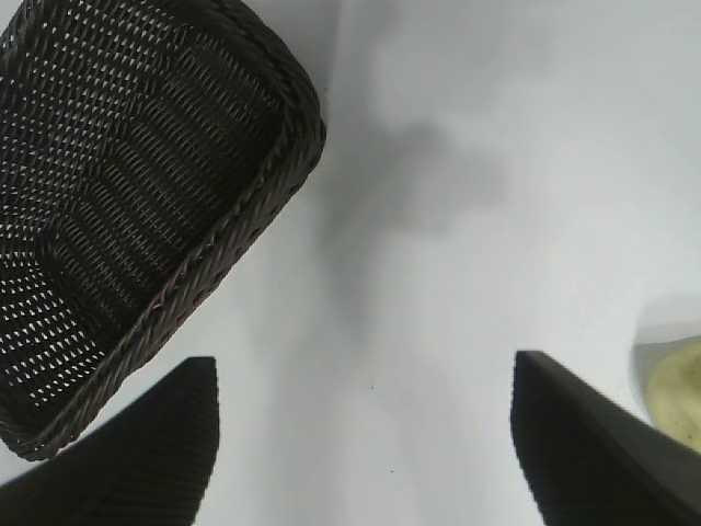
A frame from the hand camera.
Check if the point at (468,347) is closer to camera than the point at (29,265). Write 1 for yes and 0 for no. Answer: 1
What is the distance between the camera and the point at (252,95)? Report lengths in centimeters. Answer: 35.3
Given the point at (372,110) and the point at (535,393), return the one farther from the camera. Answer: point at (372,110)
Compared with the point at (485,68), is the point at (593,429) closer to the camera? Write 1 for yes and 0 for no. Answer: 1
